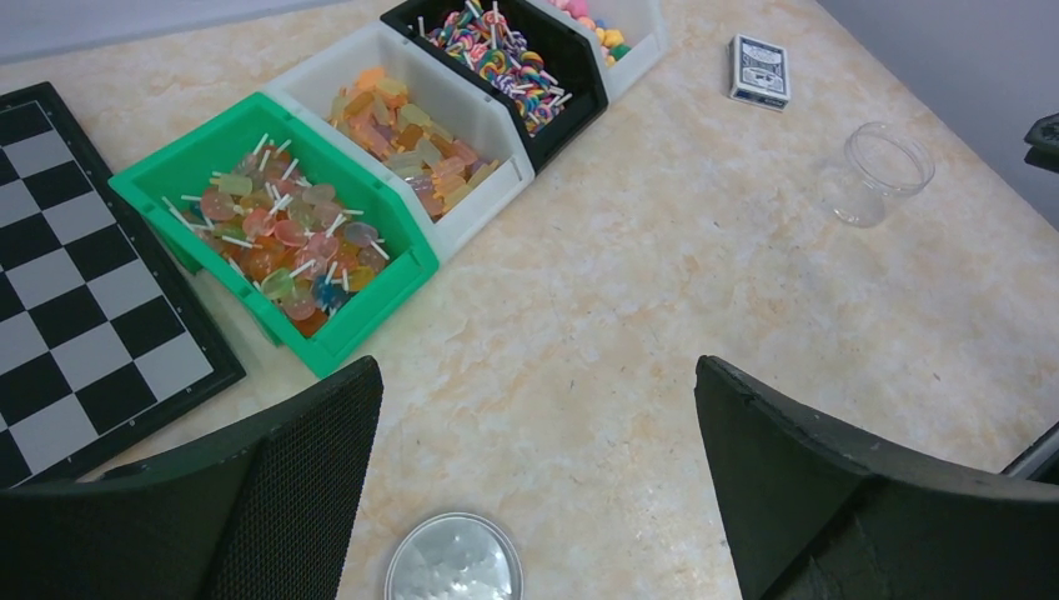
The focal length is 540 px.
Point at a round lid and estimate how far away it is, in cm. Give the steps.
Position in the image: (453, 563)
Endpoints: (395, 556), (516, 556)
Apparent span = 516 - 395 = 121 px
True span ≈ 7.8 cm
Depth = focal length * true span / apparent span = 540 * 7.8 / 121 = 34.8 cm
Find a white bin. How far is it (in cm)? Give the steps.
Position in the image: (465, 111)
Endpoints: (329, 46), (499, 210)
Apparent span = sqrt((499 - 329)^2 + (210 - 46)^2) = 236 px
True span ≈ 18.9 cm
Depth = focal length * true span / apparent span = 540 * 18.9 / 236 = 43.2 cm
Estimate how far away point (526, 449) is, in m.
0.391
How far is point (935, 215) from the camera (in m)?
0.573
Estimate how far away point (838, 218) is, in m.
0.547
